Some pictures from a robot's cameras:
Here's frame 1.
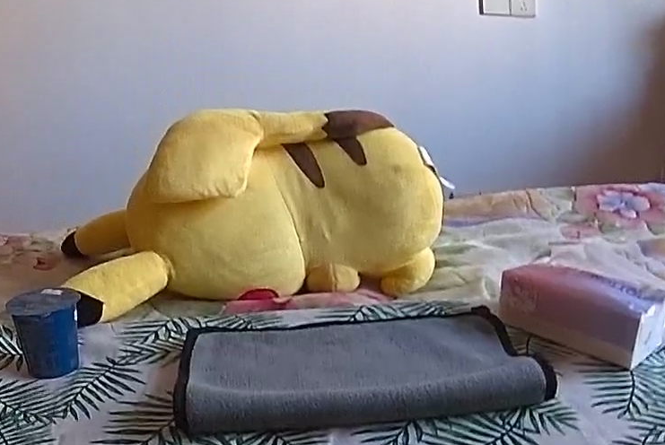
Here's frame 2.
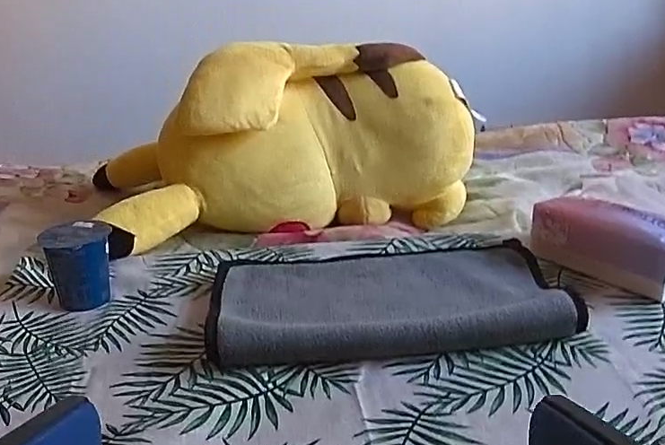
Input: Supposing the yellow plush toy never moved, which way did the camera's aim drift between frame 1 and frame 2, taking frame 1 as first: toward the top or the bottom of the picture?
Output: the bottom
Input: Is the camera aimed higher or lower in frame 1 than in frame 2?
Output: higher
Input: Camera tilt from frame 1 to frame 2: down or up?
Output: down
